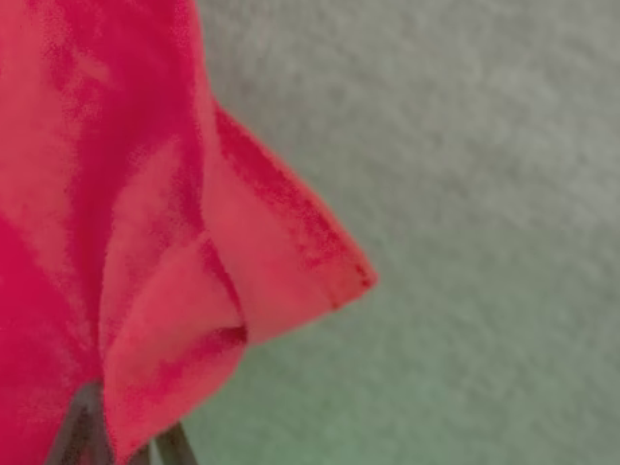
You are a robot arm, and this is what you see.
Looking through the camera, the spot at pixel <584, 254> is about 153 mm away.
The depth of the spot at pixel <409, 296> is 143 mm.
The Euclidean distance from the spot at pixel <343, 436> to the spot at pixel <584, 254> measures 60 mm.
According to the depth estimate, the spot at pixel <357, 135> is 144 mm from the camera.
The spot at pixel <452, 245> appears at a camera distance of 147 mm.
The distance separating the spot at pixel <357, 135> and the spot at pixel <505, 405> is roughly 61 mm.
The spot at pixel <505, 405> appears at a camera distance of 146 mm.
